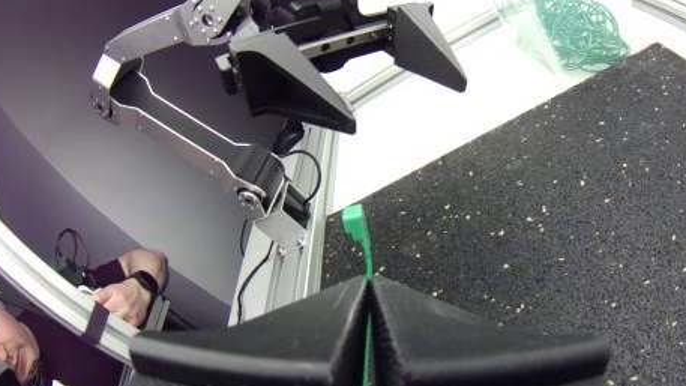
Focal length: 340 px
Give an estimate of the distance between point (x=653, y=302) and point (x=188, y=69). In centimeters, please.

approximately 196.9 cm

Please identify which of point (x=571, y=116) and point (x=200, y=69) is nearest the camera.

point (x=571, y=116)

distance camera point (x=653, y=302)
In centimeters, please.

approximately 16.9 cm

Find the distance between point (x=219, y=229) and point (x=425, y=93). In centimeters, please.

approximately 137.5 cm

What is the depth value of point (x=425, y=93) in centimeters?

approximately 63.2 cm

